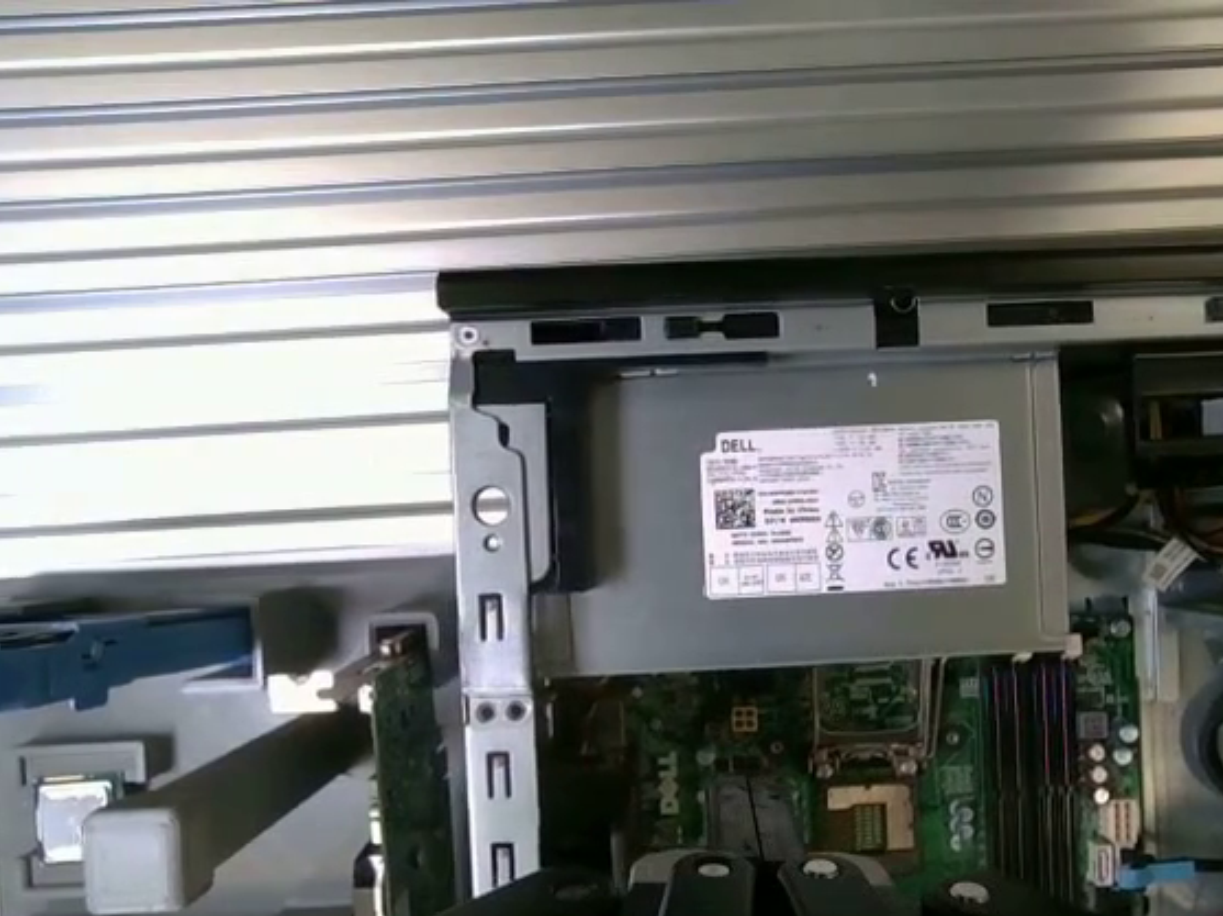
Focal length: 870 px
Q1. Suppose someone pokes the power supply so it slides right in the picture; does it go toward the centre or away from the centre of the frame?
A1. away from the centre

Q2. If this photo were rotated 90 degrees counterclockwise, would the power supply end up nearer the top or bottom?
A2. top

